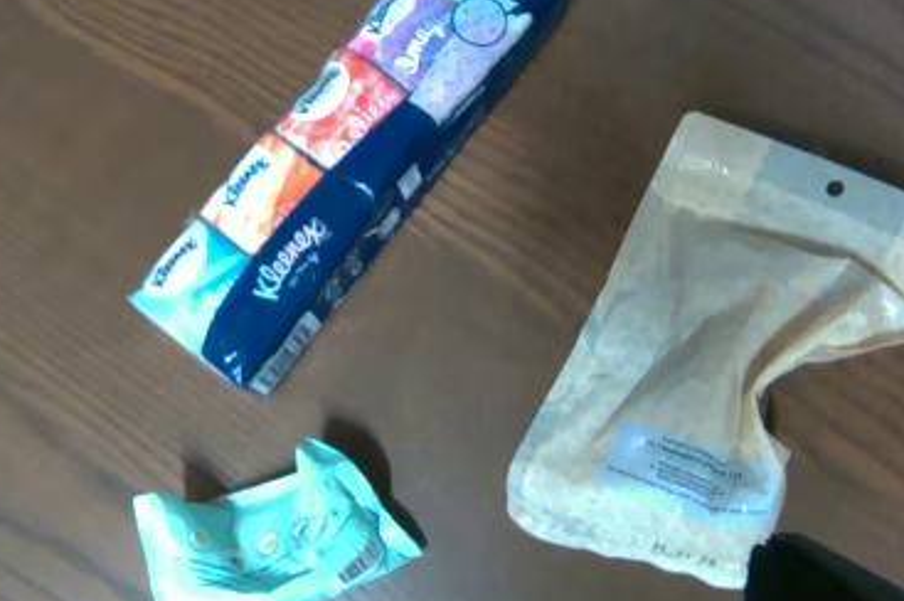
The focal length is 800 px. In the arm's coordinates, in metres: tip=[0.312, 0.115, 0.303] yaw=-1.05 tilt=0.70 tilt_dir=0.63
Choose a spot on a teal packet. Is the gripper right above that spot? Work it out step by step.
Teal packet: pixel (259, 552)
Going straight down, the gripper lands at: (412, 502)
Offset right in the image: about -0.071 m
Offset up in the image: about -0.024 m
Image right, in the arm's axes = (cos(yaw), sin(yaw)) = (cos(-1.05), sin(-1.05)) = (0.498, -0.867)
Image up, in the arm's axes = (-sin(yaw), cos(yaw)) = (0.867, 0.498)
Move = offset right * image right + offset up * image up = -0.071 * (0.498, -0.867) + (-0.024) * (0.867, 0.498) = (-0.056, 0.050) m
Target = tip + move = (0.312, 0.115) + (-0.056, 0.050) = (0.256, 0.165) m
Length of the move = sqrt((-0.056)^2 + 0.050^2) = 0.075 m
Lined up (within 0.02 m)? 0.075 >= 0.02, so no
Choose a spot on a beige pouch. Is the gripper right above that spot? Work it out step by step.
Beige pouch: pixel (789, 264)
Going straight down, the gripper lands at: (412, 502)
Offset right in the image: about 0.175 m
Offset up in the image: about 0.110 m
Image right, in the arm's axes = (cos(yaw), sin(yaw)) = (cos(-1.05), sin(-1.05)) = (0.498, -0.867)
Image up, in the arm's axes = (-sin(yaw), cos(yaw)) = (0.867, 0.498)
Move = offset right * image right + offset up * image up = 0.175 * (0.498, -0.867) + 0.110 * (0.867, 0.498) = (0.183, -0.097) m
Target = tip + move = (0.312, 0.115) + (0.183, -0.097) = (0.495, 0.018) m
Length of the move = sqrt(0.183^2 + (-0.097)^2) = 0.207 m
Lined up (within 0.02 m)? 0.207 >= 0.02, so no
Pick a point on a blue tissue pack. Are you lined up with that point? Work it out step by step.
Blue tissue pack: pixel (407, 89)
Going straight down, the gripper lands at: (412, 502)
Offset right in the image: about 0.000 m
Offset up in the image: about 0.193 m
Image right, in the arm's axes = (cos(yaw), sin(yaw)) = (cos(-1.05), sin(-1.05)) = (0.498, -0.867)
Image up, in the arm's axes = (-sin(yaw), cos(yaw)) = (0.867, 0.498)
Move = offset right * image right + offset up * image up = 0.000 * (0.498, -0.867) + 0.193 * (0.867, 0.498) = (0.167, 0.096) m
Target = tip + move = (0.312, 0.115) + (0.167, 0.096) = (0.479, 0.211) m
Length of the move = sqrt(0.167^2 + 0.096^2) = 0.193 m
Lined up (within 0.02 m)? 0.193 >= 0.02, so no
